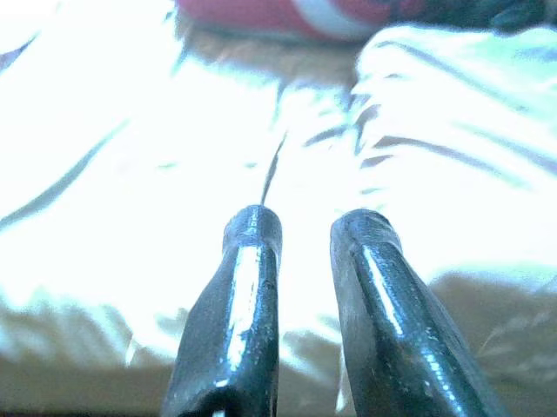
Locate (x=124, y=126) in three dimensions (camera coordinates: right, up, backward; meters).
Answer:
(-0.265, 0.138, -0.574)

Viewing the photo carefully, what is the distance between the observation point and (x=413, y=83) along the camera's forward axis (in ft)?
1.71

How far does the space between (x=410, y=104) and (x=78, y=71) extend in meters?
0.61

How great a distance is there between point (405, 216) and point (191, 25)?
68.9 cm

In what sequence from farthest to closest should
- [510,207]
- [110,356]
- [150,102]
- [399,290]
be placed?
[150,102]
[110,356]
[510,207]
[399,290]

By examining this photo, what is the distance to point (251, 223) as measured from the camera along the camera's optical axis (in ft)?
0.28

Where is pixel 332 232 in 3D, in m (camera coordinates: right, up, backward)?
(0.014, -0.007, -0.100)

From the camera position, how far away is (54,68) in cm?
66.8

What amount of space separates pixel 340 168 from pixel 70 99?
0.49 m

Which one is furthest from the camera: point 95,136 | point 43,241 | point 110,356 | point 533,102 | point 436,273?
point 95,136

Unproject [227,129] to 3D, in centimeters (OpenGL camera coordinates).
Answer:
(-9.5, 13.4, -58.6)

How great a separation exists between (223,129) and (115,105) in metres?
0.20

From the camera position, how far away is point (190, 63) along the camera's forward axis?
0.70m

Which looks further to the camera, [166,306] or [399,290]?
[166,306]

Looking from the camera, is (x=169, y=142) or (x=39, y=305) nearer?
(x=39, y=305)

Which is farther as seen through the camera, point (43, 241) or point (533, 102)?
point (533, 102)

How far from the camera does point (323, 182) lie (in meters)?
0.52

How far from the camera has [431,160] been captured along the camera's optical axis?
407mm

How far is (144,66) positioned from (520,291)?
71.1 cm

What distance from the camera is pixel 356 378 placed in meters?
0.07

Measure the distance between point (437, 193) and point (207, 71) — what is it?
51.8cm

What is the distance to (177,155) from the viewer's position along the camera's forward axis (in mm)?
540

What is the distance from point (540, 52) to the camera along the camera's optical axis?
55.9 cm
